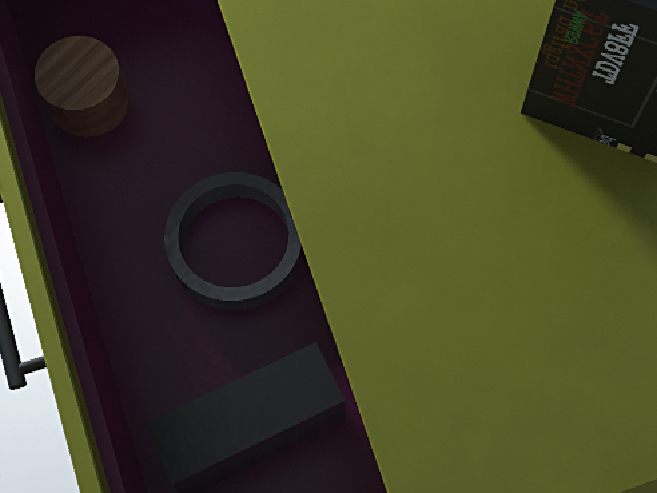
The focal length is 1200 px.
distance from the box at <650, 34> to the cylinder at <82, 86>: 423 mm.
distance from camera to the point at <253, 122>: 894 mm.
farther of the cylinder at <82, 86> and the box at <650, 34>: The cylinder.
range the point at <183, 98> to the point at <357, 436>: 283 mm.
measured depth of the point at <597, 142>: 720 mm.
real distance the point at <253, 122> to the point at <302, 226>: 209 mm.
